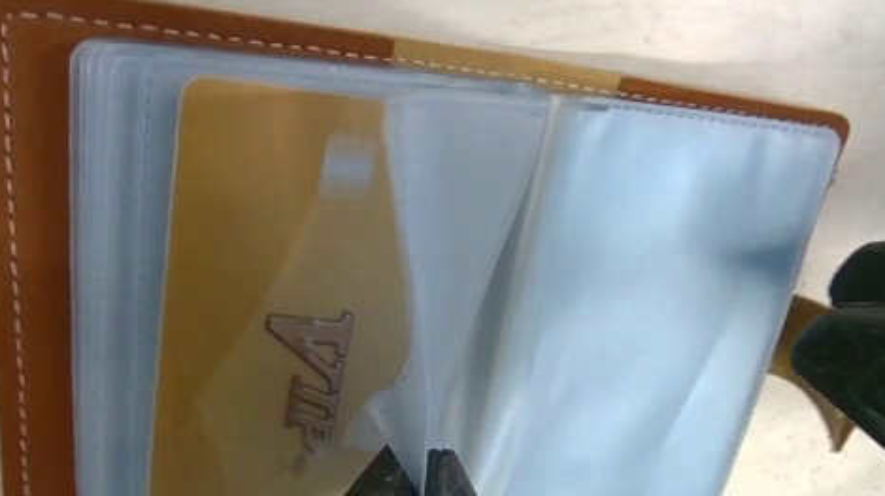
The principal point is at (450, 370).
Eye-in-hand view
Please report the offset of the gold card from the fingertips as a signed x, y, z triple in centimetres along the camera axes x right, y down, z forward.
[-2.4, -2.3, -0.7]
